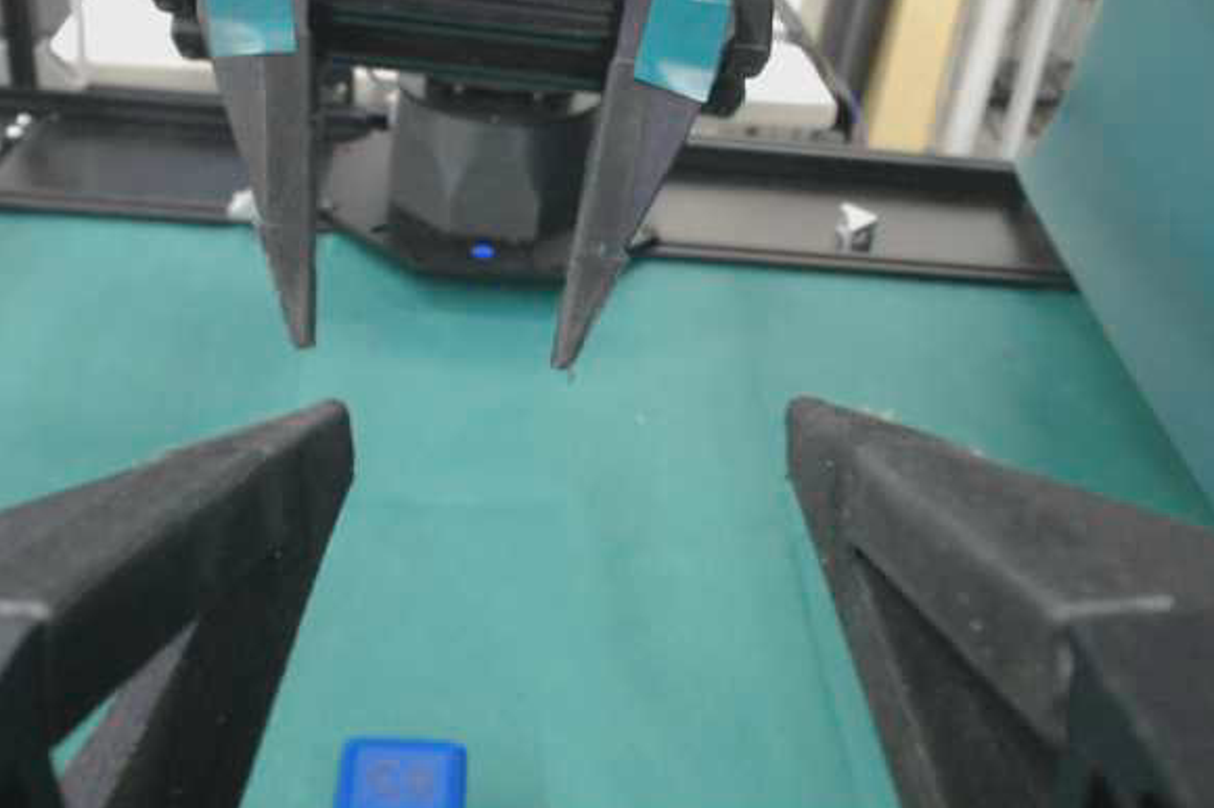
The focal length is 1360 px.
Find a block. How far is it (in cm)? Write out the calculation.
Position in the image: (402, 781)
Opposite edges: (338, 783), (465, 783)
Size in the image = 465 - 338 = 127 px
True size: about 3.9 cm
Depth = focal length * true size / size in the image = 1360 * 3.9 / 127 = 41.8 cm
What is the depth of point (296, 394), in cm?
64.2
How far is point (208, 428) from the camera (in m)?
0.610
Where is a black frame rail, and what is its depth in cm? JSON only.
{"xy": [873, 233], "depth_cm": 83.3}
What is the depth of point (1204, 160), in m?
0.697
